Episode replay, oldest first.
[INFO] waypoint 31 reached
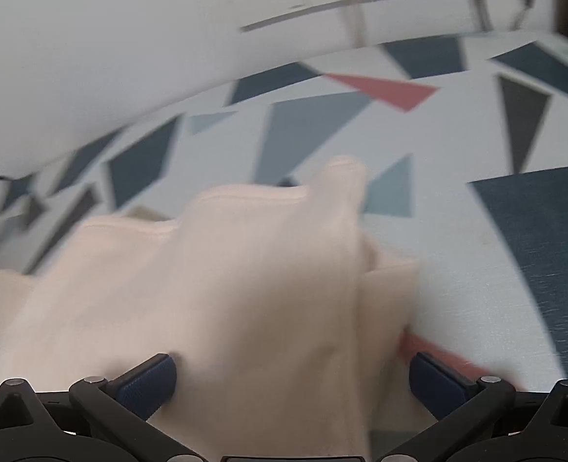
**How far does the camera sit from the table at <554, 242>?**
0.158 metres.

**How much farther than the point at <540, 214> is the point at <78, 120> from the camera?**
0.302 metres.

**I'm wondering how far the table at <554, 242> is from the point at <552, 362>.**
0.070 metres.

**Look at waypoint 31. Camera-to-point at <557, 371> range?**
0.117 metres.

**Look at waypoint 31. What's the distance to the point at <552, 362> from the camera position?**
0.120 metres.

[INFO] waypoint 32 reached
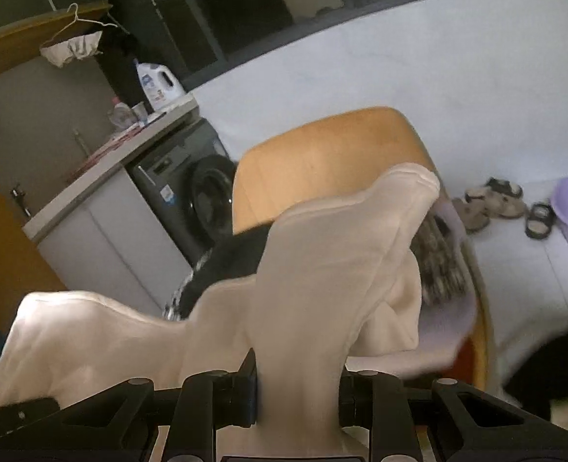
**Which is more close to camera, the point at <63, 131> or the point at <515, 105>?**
The point at <515, 105>.

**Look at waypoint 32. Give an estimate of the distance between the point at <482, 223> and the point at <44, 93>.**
2.446 metres.

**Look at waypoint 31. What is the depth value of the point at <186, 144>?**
0.349 metres.

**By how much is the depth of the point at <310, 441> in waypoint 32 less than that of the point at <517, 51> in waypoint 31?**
0.208 metres.

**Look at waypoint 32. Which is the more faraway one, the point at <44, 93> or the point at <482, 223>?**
The point at <44, 93>.

